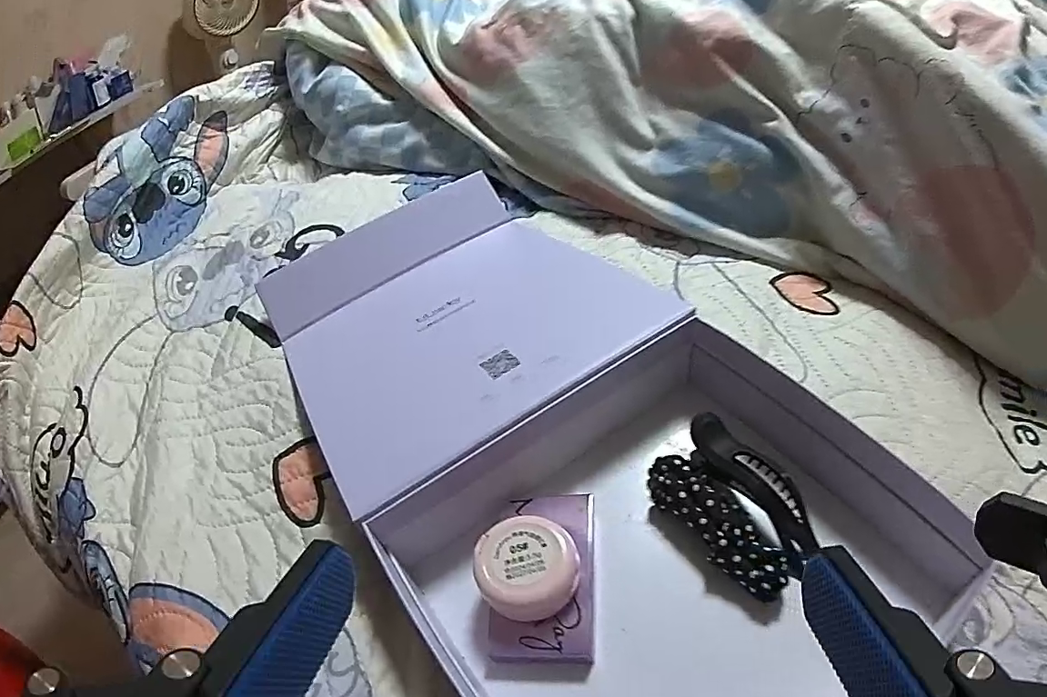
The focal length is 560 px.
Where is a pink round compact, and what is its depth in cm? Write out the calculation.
Position in the image: (528, 561)
Edge pixels: (474, 568), (578, 568)
Span in pixels = 578 - 474 = 104 px
Real span ≈ 4.8 cm
Depth = focal length * real span / span in pixels = 560 * 4.8 / 104 = 25.8 cm
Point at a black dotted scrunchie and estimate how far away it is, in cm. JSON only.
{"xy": [679, 483], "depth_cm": 28.2}
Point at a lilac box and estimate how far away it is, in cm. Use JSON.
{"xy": [472, 364], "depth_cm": 31.9}
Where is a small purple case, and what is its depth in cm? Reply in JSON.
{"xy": [568, 635], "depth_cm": 24.1}
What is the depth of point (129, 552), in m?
0.26
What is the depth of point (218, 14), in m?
1.10
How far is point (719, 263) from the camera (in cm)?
44.6
